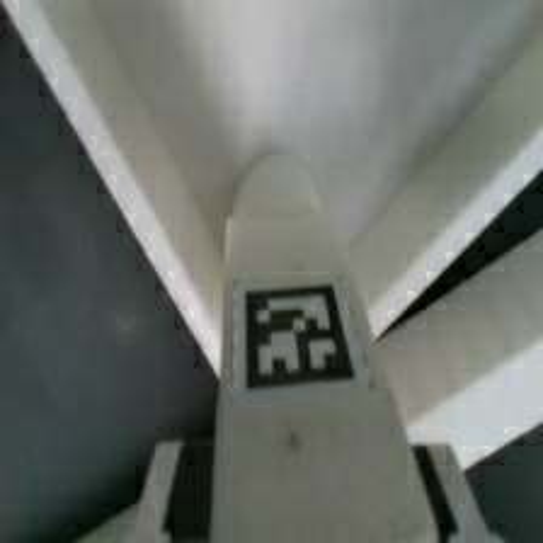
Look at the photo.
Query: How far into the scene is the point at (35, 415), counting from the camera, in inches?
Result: Roughly 6.2 in
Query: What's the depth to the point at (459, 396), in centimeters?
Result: Roughly 12.9 cm
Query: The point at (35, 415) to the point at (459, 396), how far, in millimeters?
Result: Roughly 164 mm
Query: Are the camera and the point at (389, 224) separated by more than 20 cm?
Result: No
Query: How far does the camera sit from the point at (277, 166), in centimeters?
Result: Roughly 12.8 cm
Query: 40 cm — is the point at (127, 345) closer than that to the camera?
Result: Yes
